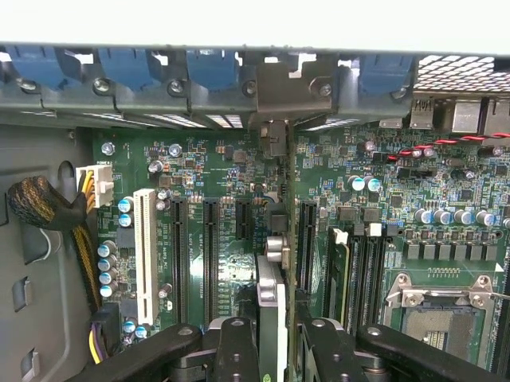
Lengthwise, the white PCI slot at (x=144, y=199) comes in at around 8.7 cm.
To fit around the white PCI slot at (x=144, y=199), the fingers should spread 1.2 cm.
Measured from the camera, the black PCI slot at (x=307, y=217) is 19.7 cm away.
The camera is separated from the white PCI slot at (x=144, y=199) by 18.6 cm.
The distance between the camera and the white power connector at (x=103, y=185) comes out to 18.2 cm.
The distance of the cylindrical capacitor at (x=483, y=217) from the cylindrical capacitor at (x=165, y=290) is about 21.1 cm.
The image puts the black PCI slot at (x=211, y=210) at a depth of 19.9 cm.
